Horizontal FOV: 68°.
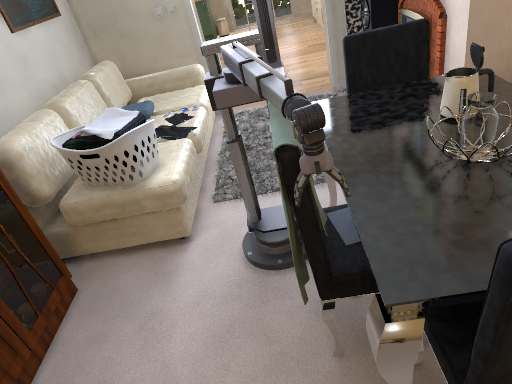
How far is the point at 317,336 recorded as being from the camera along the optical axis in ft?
6.032

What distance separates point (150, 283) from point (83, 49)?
298.8 centimetres

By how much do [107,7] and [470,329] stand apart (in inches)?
169.75

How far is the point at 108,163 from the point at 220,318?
3.977ft

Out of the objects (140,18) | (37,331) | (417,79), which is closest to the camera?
(37,331)

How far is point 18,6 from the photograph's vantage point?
3.127 meters

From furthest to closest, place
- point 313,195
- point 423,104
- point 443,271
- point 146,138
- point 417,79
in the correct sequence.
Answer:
point 146,138 > point 417,79 > point 423,104 > point 313,195 > point 443,271

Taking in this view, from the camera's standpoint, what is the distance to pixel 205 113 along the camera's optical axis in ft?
11.388

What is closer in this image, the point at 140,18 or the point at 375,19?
the point at 375,19

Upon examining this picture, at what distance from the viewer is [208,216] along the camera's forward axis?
2884 mm

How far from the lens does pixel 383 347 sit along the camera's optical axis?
3.345 feet

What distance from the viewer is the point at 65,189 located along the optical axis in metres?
2.946

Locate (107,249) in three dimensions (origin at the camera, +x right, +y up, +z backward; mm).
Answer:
(-1061, -411, -2697)

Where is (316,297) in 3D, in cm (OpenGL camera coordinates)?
(32.6, -56.9, -203.4)

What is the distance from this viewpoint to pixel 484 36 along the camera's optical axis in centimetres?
238.9

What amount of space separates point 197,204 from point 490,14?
2373 mm

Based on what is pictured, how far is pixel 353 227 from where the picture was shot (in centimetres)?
165.0

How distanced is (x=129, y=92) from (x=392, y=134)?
10.474 ft

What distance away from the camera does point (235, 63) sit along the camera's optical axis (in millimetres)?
1520

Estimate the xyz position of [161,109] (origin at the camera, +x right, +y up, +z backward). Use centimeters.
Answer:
(-92.3, 80.6, -368.6)

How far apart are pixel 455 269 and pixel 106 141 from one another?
2.005 meters

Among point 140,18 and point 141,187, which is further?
point 140,18

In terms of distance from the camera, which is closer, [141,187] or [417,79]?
[417,79]
